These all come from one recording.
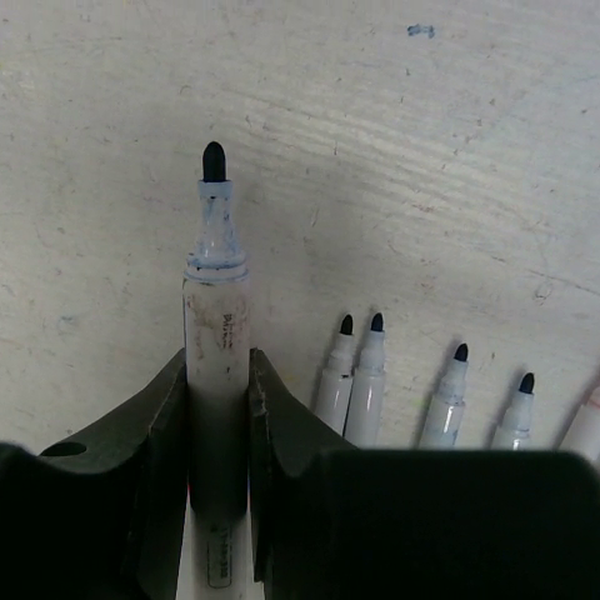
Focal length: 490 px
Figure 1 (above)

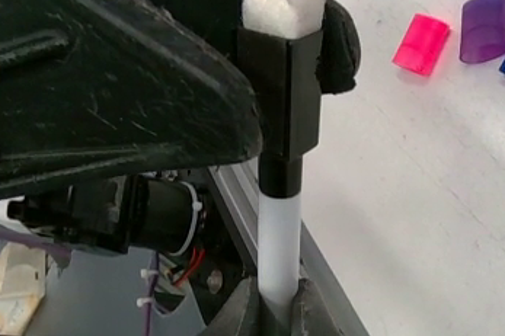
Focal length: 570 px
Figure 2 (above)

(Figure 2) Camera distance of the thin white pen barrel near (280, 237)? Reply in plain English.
The thin white pen barrel near (280, 237) sits 4.7 in from the camera.

